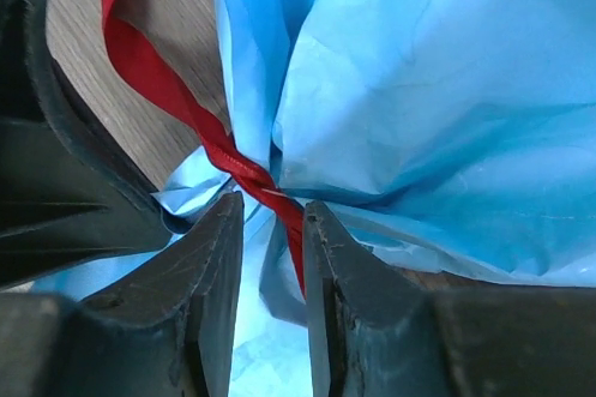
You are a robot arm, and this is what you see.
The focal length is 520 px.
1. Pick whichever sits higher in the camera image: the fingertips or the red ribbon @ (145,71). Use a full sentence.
In the camera image, the red ribbon @ (145,71) appears higher than the fingertips.
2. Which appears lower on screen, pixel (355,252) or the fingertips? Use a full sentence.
Pixel (355,252) is lower in the image.
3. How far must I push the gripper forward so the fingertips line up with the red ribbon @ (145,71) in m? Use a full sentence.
The along-axis distance from the fingertips to the red ribbon @ (145,71) works out to 0.088 m.
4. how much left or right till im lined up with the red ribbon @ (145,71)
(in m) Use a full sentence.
The side-to-side move that centers the gripper on the red ribbon @ (145,71) is 0.056 m to the left.
